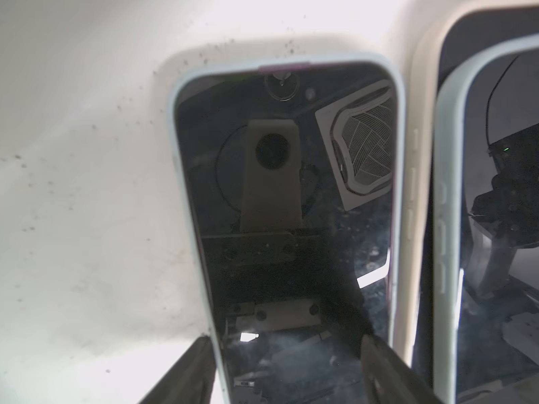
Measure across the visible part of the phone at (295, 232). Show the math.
True size: about 7.5 cm
Edge pixels: (196, 238), (398, 227)
Size in pixels = sqrt((398 - 196)^2 + (238 - 227)^2) = 202 px
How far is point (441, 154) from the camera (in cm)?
7.5
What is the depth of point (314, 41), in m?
0.068
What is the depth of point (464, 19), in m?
0.067
